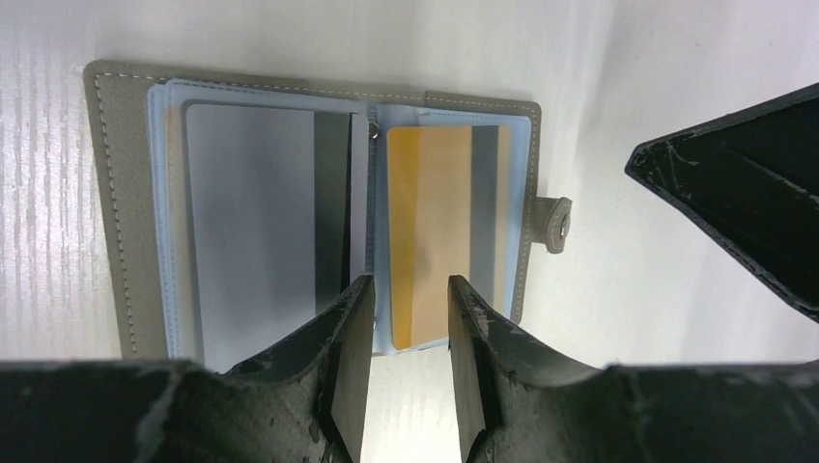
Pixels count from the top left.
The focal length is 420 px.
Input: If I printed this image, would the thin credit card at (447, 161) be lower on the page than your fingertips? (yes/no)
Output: No.
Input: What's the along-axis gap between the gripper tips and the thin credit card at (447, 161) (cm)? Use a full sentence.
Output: The forward distance from the fingertips along the tool axis to the thin credit card at (447, 161) is 4.1 cm.
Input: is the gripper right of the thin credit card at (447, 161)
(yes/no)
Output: no
